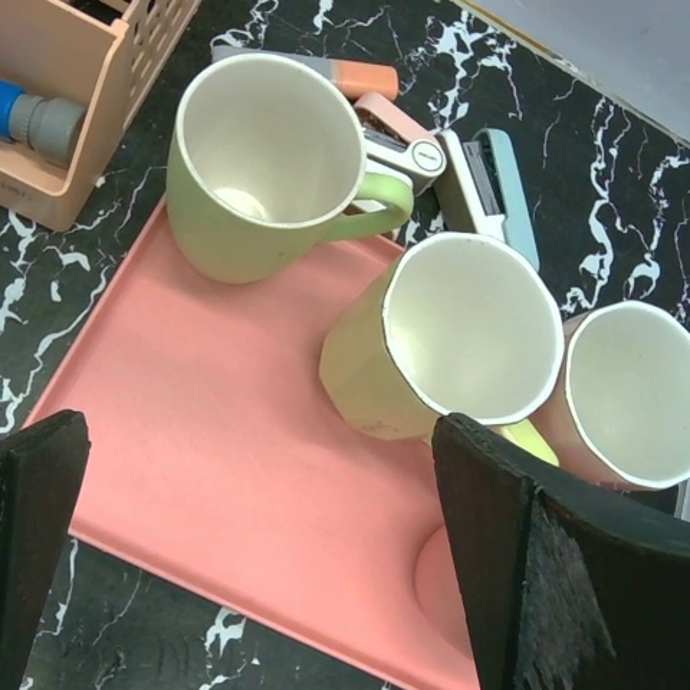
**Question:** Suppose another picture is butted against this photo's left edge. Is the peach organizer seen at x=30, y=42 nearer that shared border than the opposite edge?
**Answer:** Yes

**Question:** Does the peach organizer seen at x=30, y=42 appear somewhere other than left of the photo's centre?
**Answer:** No

